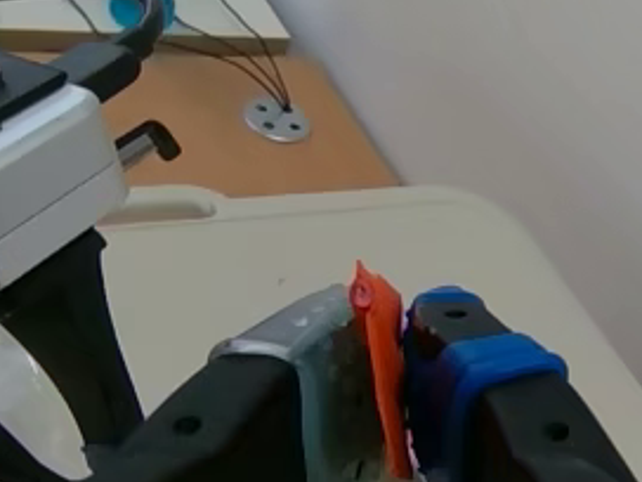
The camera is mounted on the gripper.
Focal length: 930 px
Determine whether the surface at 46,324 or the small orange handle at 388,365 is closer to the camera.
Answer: small orange handle at 388,365
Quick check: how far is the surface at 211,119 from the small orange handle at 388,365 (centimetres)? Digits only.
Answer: 92.0
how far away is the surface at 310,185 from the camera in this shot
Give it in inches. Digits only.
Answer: 39.0
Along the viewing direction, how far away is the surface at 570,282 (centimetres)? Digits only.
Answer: 81.7
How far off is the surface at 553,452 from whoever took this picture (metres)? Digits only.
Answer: 0.084
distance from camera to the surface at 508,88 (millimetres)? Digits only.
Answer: 859
